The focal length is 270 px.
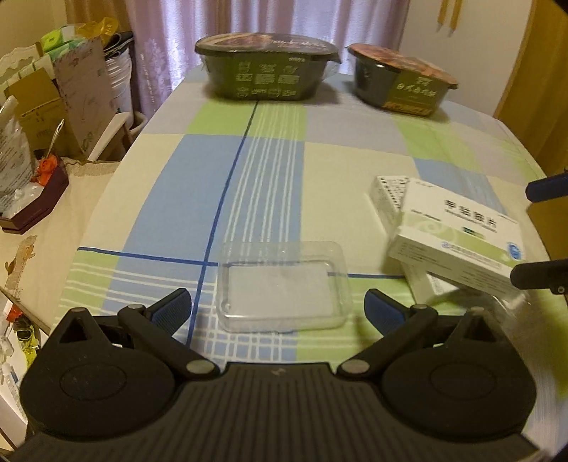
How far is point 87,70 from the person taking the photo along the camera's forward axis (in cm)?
60.5

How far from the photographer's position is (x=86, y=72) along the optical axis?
1.975 feet

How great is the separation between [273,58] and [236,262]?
0.253 m

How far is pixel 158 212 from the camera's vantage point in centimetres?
21.0

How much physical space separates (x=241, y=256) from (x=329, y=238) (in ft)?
0.236

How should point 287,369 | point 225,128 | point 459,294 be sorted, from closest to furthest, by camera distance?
point 287,369, point 459,294, point 225,128

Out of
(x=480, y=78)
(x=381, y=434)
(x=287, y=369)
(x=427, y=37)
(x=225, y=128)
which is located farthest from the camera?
(x=427, y=37)

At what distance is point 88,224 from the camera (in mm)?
193

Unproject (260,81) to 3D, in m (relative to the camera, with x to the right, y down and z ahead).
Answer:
(-0.030, -0.194, 0.308)

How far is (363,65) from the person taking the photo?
1.061 ft

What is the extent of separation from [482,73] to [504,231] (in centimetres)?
69.7

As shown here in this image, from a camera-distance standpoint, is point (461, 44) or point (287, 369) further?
point (461, 44)

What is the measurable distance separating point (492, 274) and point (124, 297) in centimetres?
26.3

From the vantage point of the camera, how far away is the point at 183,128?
287mm

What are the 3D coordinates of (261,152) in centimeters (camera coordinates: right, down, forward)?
(-2.3, -8.0, 26.9)

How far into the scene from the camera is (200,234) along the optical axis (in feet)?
0.663

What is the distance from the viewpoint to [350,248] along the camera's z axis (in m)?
0.208

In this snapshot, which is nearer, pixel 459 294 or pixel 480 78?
pixel 459 294

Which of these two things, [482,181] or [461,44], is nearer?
[482,181]

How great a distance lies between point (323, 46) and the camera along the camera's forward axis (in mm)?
306

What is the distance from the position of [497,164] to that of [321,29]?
1.078 meters

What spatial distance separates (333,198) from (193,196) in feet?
0.416

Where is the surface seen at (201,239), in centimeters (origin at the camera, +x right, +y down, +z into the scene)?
(-6.4, 0.8, 19.9)
